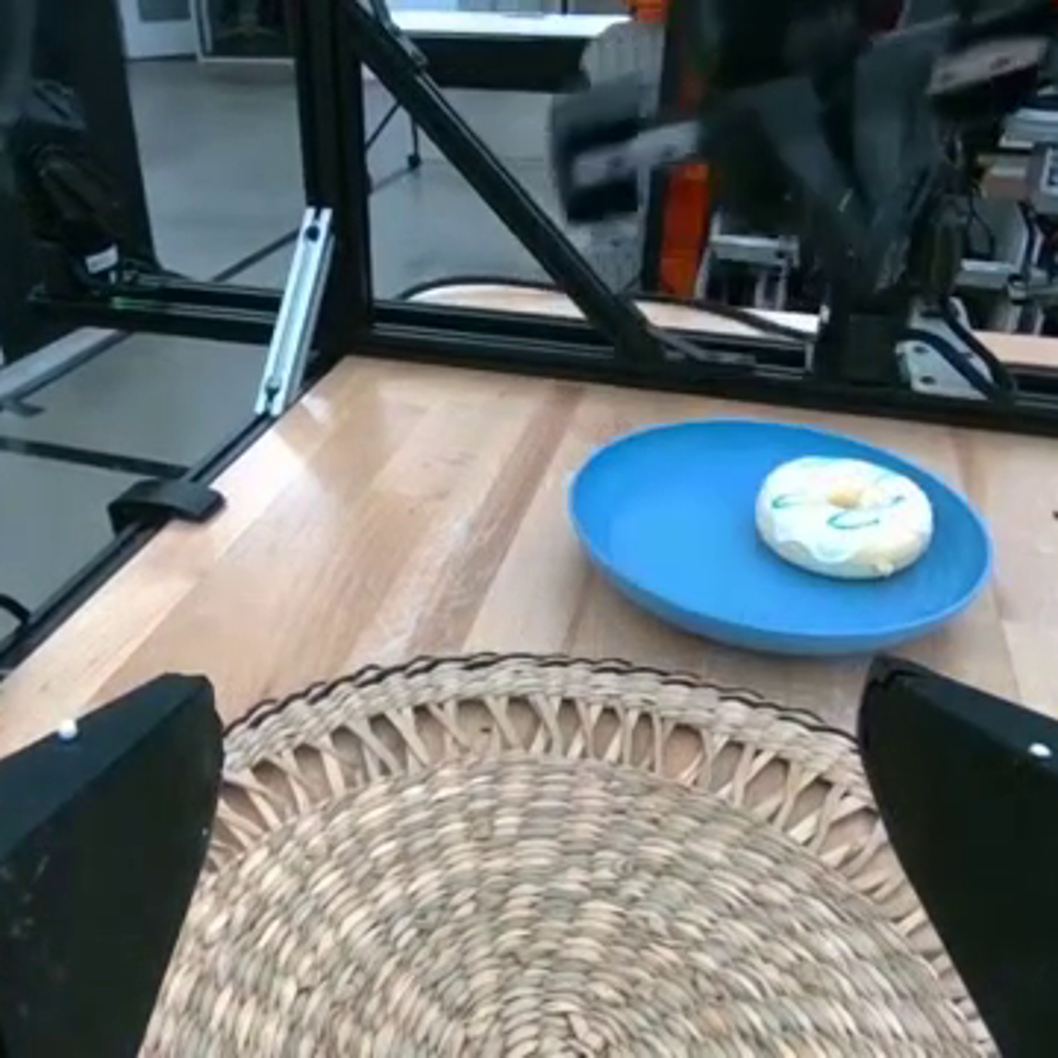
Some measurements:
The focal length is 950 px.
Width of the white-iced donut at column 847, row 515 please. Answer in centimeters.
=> Approx. 8.0 centimeters
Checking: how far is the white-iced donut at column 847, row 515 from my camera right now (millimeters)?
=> Approx. 439 millimeters
